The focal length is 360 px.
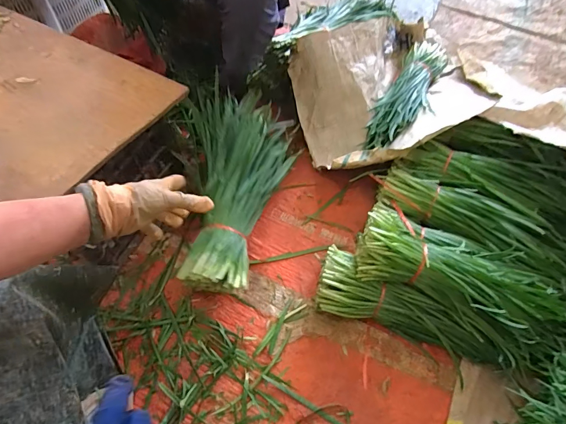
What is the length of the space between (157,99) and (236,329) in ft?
1.52

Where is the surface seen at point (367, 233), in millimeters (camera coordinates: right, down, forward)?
(158, 41, 673)

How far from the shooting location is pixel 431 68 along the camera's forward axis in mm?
1039

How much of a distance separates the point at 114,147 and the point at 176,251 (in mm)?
295

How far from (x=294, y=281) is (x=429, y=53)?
782 mm

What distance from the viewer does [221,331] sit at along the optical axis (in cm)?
71.6

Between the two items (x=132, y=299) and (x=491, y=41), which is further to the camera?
(x=491, y=41)

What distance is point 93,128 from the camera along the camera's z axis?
0.61 m

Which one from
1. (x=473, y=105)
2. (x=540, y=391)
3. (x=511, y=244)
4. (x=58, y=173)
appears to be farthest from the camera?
(x=473, y=105)

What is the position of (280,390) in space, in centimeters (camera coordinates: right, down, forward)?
(-0.4, 32.7, 66.2)

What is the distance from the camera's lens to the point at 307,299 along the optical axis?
2.460 ft

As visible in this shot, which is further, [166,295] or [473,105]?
[473,105]

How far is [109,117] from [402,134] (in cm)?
64.5

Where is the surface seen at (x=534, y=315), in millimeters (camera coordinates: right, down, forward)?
(449, 185, 644)

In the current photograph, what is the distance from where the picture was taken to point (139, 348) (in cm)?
70.0

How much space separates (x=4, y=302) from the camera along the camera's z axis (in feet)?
1.30

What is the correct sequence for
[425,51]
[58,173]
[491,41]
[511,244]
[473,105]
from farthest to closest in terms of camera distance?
[491,41]
[425,51]
[473,105]
[511,244]
[58,173]

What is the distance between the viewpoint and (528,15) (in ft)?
4.45

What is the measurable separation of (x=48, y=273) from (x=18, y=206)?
0.20m

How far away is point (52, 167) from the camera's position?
1.879 ft

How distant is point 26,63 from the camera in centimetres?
70.4

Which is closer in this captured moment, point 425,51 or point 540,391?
point 540,391

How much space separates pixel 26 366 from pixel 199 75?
911 mm
